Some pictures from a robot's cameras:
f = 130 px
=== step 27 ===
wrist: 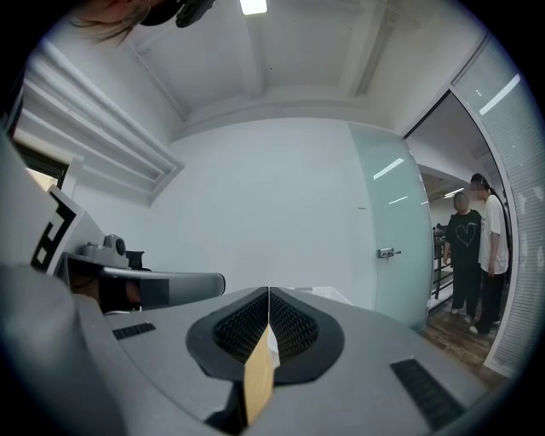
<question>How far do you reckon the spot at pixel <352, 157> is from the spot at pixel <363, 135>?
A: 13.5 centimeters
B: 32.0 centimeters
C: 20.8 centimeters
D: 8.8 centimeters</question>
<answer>B</answer>
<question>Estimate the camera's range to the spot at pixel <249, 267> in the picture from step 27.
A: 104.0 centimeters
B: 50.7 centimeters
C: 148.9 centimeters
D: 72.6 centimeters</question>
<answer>A</answer>
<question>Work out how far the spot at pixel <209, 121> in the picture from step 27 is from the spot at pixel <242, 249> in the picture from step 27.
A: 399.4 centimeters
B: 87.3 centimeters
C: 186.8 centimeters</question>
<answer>C</answer>
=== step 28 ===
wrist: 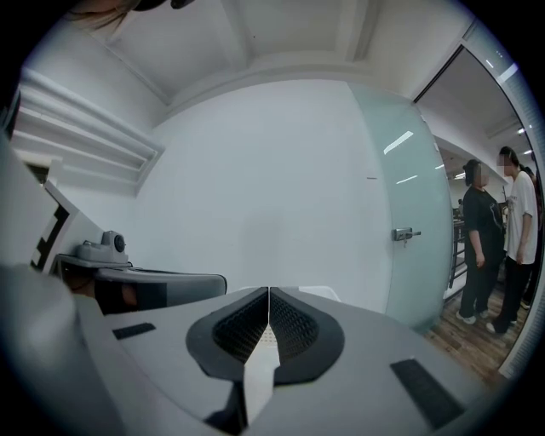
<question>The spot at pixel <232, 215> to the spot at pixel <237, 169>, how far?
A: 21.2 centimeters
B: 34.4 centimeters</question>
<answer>B</answer>
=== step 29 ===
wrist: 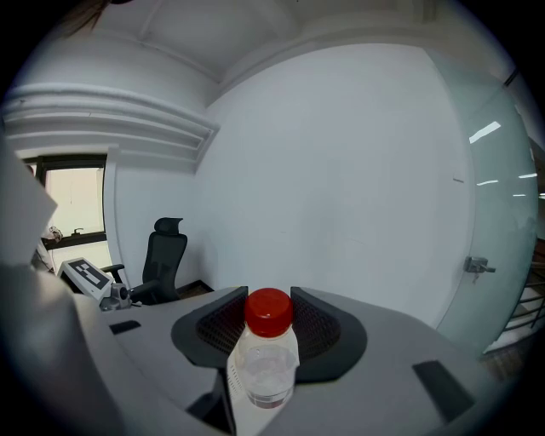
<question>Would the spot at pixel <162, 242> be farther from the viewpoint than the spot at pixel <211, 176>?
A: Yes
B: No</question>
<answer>B</answer>
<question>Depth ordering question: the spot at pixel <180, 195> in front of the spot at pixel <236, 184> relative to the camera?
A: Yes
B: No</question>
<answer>B</answer>
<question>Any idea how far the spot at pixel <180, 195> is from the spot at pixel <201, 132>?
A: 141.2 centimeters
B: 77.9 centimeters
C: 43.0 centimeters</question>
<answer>B</answer>
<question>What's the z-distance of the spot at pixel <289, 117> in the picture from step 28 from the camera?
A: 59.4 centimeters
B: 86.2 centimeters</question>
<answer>B</answer>
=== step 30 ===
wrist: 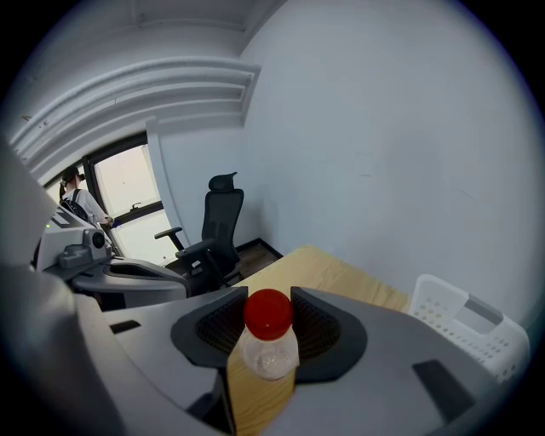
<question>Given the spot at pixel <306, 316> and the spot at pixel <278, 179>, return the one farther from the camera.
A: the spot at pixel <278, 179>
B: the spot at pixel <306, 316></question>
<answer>A</answer>
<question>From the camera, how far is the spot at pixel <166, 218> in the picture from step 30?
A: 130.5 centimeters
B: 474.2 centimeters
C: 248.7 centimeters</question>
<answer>A</answer>
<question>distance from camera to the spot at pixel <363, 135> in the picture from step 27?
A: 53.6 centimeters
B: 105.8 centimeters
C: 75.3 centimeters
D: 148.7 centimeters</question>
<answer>B</answer>
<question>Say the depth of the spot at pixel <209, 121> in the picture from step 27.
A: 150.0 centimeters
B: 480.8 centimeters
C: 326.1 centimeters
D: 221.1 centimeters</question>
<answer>A</answer>
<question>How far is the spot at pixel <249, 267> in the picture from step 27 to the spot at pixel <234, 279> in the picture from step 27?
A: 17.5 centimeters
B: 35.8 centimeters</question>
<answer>A</answer>
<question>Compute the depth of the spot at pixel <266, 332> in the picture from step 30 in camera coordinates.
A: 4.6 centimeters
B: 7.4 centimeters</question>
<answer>B</answer>
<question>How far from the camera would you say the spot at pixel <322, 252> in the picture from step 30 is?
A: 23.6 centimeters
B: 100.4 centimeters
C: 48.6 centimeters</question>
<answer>C</answer>
